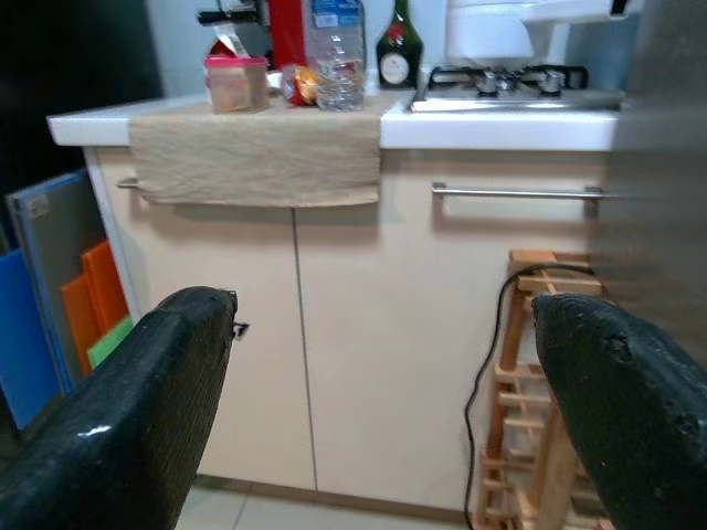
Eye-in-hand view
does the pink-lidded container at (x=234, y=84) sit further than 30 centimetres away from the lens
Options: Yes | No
Yes
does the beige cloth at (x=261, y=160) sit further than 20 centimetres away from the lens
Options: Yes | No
Yes
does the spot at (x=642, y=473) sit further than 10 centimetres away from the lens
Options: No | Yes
No
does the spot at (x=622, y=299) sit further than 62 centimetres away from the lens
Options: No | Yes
No
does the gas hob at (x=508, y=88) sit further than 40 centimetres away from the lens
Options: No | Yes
Yes
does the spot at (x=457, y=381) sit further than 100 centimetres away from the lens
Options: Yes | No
No
